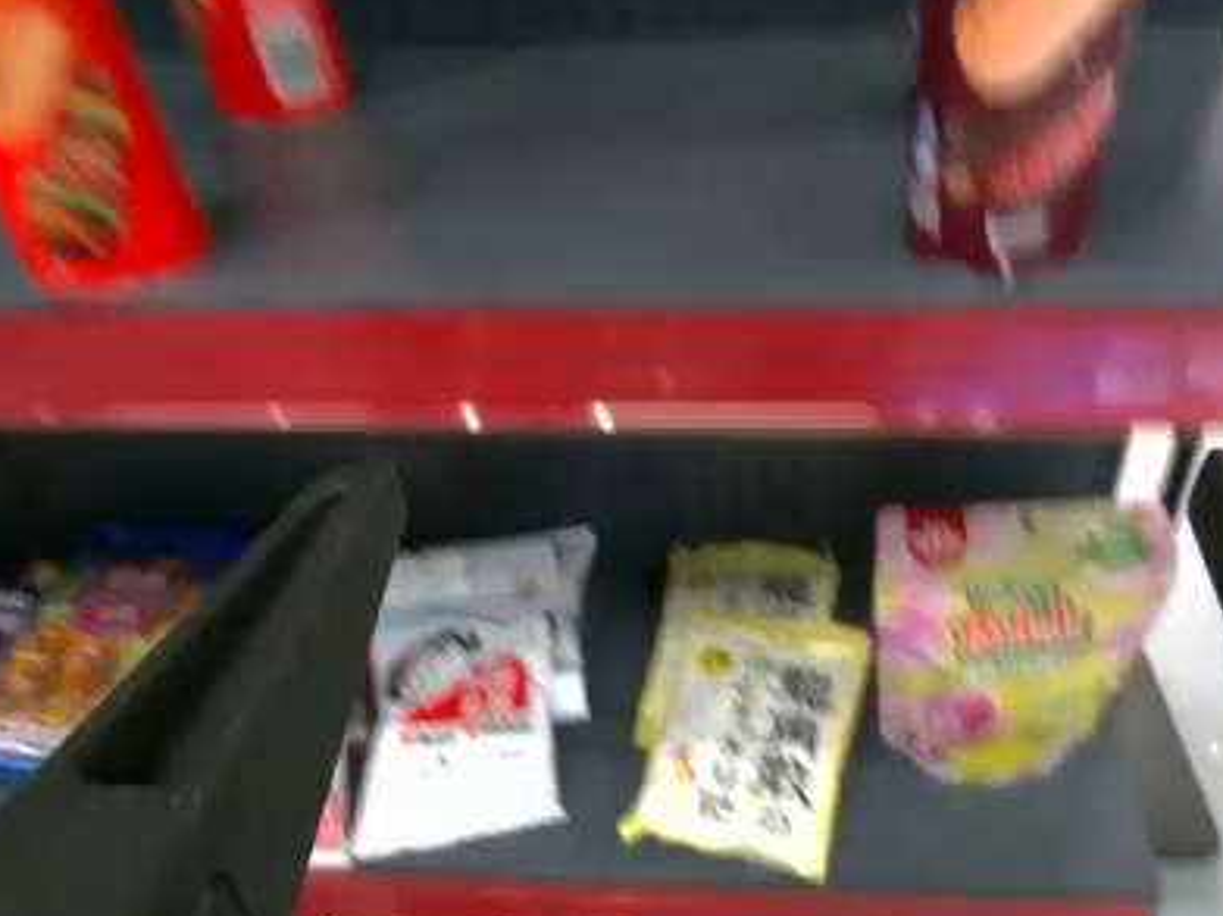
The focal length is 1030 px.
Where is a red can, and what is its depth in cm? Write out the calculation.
Pixel: (1024, 20)
Edge pixels: (918, 111), (1114, 120)
Apparent span = sqrt((1114 - 918)^2 + (120 - 111)^2) = 196 px
Real span ≈ 6.2 cm
Depth = focal length * real span / apparent span = 1030 * 6.2 / 196 = 32.6 cm
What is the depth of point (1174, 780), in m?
1.295
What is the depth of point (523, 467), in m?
0.850
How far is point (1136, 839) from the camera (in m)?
0.677
